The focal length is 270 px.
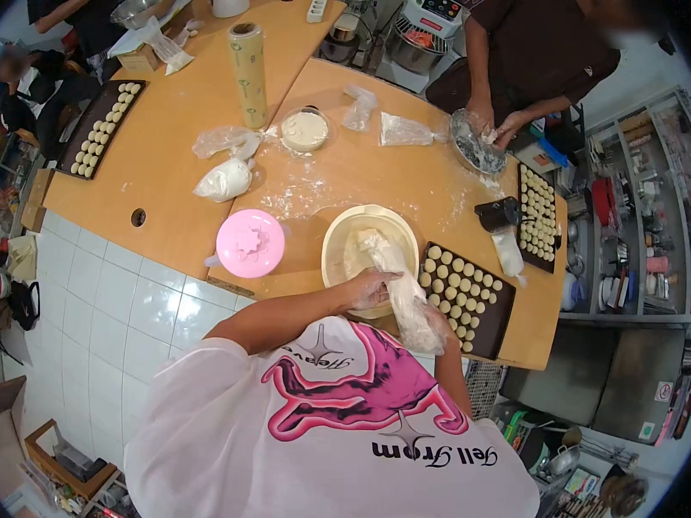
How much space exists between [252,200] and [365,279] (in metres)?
0.323

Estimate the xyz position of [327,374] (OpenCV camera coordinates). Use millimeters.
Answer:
(-20, 141, 303)

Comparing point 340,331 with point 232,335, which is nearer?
point 232,335

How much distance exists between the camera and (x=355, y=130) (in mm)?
650

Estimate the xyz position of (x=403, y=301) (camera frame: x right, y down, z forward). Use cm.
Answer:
(11.2, 8.2, 50.6)

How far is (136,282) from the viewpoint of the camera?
1.079 meters

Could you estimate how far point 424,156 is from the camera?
0.699 metres

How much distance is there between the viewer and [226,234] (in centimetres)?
41.7

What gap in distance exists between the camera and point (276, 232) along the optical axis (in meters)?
0.442

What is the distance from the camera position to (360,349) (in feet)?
1.207

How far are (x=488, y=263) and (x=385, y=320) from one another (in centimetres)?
35.0

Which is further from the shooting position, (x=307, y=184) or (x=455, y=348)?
(x=307, y=184)

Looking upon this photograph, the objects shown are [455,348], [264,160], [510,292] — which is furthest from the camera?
[510,292]

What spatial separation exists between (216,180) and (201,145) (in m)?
0.125

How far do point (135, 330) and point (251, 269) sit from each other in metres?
1.205

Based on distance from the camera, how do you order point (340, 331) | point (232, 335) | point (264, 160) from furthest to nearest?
point (264, 160) > point (340, 331) > point (232, 335)

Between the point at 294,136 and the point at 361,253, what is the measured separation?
0.326 m

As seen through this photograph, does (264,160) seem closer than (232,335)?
No

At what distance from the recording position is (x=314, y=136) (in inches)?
23.40

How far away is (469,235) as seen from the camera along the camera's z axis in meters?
0.692

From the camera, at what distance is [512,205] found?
0.598 meters

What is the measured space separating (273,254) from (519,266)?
0.705 metres

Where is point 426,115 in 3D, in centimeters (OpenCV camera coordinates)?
(25.5, -44.3, 70.9)
